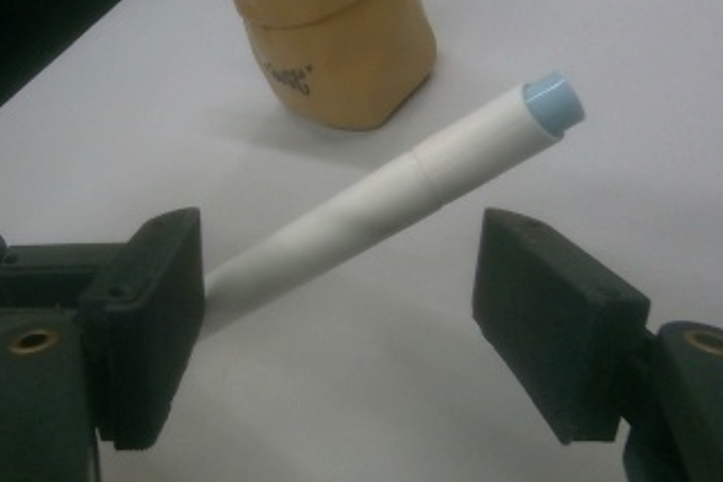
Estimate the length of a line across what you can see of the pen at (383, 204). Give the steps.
Actual size: about 1.2 cm
Endpoints: (367, 176), (399, 231)
Size in the image = sqrt((399 - 367)^2 + (231 - 176)^2) = 64 px
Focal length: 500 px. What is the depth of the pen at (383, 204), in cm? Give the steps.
Distance = focal length * actual size / size in the image = 500 * 1.2 / 64 = 9.4 cm
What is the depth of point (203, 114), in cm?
30.2
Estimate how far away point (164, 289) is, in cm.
7.4
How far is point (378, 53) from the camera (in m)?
0.201
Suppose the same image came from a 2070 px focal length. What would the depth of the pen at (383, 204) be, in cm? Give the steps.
Distance = focal length * actual size / size in the image = 2070 * 1.2 / 64 = 38.8 cm
